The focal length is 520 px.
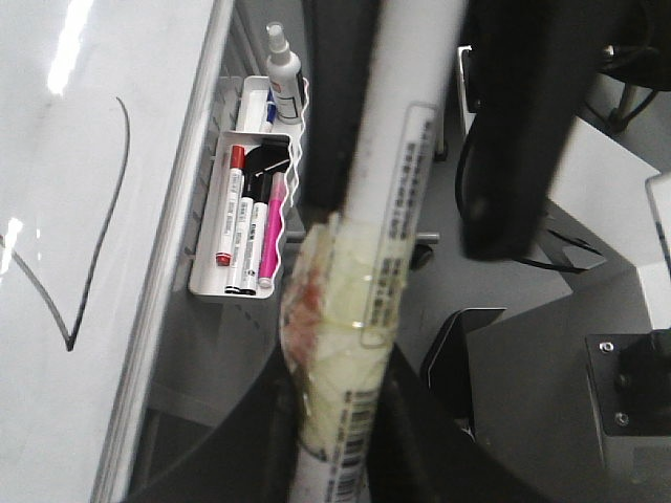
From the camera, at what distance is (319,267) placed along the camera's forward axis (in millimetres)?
95

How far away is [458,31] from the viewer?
3.54 inches

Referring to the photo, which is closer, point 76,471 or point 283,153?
point 76,471

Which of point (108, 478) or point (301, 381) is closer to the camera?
point (301, 381)

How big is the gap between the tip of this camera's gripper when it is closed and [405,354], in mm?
1127

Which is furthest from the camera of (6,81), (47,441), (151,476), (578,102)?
(151,476)

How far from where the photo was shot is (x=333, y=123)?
0.284ft

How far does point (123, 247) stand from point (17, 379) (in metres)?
0.101

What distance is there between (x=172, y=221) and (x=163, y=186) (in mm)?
29

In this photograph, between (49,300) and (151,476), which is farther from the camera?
(151,476)

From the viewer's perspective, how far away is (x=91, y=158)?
35.9cm

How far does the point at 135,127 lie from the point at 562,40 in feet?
1.200

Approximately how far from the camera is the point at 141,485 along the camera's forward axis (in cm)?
35.4

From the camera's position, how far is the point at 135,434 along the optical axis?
0.321m

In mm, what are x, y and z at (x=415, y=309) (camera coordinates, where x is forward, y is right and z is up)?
(1241, 191, -190)

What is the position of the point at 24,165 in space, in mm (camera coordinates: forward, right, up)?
(329, -197, 41)

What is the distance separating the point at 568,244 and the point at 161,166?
40.7cm

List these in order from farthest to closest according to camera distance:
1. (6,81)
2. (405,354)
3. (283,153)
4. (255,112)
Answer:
(405,354) > (255,112) > (283,153) > (6,81)

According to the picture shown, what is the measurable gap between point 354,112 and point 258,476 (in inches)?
2.20

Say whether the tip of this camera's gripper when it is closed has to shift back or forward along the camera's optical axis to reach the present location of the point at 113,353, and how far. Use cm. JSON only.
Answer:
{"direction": "forward", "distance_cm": 21.7}

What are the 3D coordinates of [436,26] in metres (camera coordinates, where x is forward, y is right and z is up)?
(0.085, 0.016, 0.033)

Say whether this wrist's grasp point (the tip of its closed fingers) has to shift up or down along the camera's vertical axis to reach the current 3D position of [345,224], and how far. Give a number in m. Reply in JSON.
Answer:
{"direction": "up", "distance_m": 0.034}

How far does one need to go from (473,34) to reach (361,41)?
0.082ft

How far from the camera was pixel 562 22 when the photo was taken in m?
0.075

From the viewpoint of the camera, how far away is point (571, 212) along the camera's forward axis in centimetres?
49.2

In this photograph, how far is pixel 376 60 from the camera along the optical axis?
3.28 inches

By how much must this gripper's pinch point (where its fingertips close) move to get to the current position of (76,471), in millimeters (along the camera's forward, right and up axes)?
(184, -150, -106)
